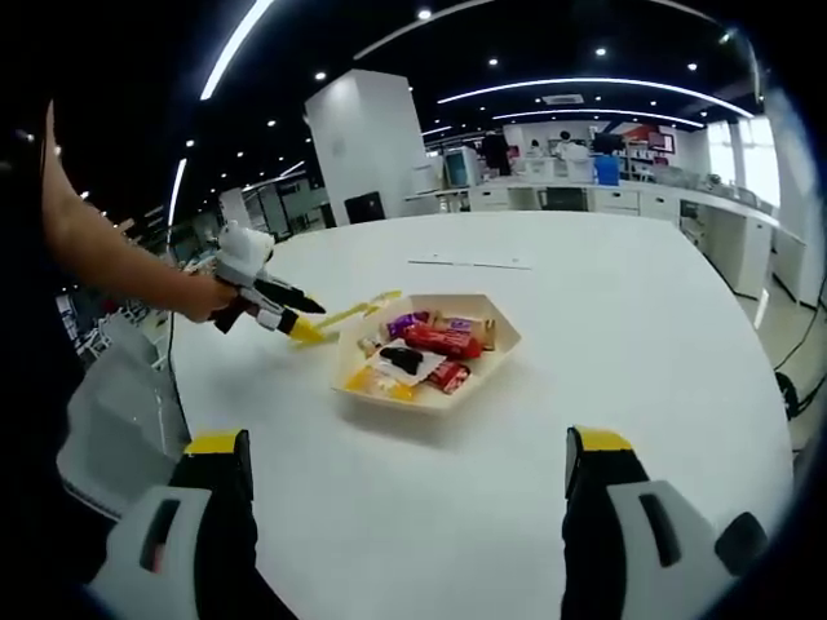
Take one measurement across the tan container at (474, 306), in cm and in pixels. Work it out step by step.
True span ≈ 19.7 cm
Opposite edges: (337, 354), (509, 354)
Span in pixels = 509 - 337 = 172 px
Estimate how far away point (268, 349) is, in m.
0.43
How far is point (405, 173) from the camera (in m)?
3.07
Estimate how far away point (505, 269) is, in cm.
49.8
